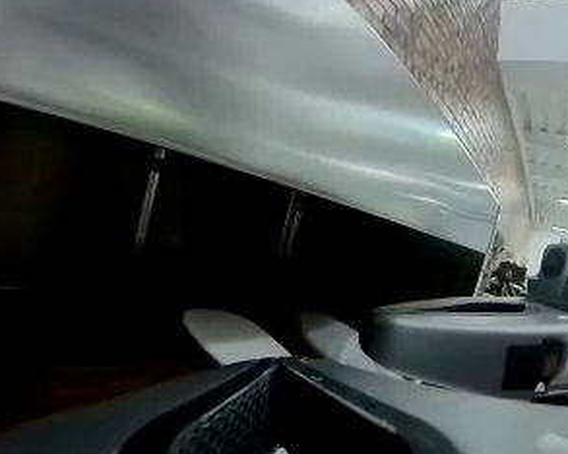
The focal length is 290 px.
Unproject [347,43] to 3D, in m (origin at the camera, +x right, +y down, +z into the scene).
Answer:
(0.027, -0.076, 0.108)

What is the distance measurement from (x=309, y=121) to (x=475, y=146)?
2.231 metres

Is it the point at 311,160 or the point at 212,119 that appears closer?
the point at 212,119

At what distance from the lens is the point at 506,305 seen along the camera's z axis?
6.00 inches

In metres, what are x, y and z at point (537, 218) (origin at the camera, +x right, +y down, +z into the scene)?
(4.382, -0.123, 4.172)

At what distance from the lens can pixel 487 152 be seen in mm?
2068

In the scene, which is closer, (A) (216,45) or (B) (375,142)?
(A) (216,45)

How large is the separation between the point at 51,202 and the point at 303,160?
0.445m

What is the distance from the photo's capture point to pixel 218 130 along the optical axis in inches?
3.45

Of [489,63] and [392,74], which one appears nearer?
[392,74]

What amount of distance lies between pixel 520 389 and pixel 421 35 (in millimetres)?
1411

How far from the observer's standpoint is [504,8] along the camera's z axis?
5.780ft

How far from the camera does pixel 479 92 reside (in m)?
1.687

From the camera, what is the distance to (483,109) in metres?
1.803

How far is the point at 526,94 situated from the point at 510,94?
0.166m

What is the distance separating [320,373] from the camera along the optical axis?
9.0cm

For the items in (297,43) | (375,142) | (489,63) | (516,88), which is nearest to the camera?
(297,43)

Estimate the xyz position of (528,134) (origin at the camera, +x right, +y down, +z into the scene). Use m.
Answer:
(3.199, -1.176, 3.105)

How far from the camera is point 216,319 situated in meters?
0.413

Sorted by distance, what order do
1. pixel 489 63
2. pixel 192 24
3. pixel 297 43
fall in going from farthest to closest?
pixel 489 63 > pixel 297 43 > pixel 192 24

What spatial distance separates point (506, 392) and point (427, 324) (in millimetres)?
47

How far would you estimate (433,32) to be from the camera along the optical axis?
1127mm

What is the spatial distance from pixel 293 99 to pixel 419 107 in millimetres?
101
